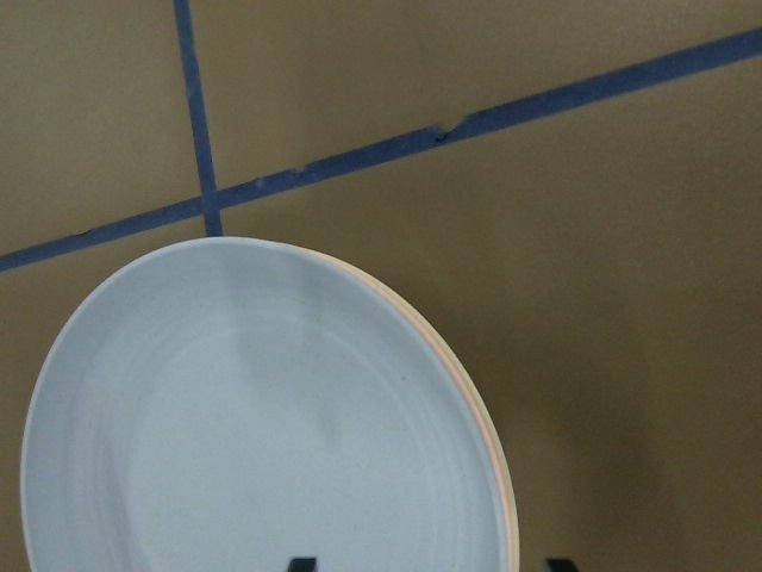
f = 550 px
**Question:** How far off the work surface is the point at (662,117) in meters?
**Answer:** ~0.000 m

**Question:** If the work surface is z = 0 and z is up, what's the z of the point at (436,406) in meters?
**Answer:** ~0.018 m

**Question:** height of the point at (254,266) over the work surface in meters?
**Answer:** ~0.032 m

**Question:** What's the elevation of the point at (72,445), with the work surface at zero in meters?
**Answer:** ~0.031 m

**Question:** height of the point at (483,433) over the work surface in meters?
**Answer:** ~0.037 m

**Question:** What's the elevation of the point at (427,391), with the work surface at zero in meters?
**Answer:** ~0.018 m

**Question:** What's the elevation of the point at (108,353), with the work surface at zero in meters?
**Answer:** ~0.032 m

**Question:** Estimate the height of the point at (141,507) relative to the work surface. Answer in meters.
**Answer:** ~0.016 m

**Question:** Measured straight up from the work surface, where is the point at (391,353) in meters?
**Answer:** ~0.018 m

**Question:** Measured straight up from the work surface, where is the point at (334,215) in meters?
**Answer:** ~0.000 m

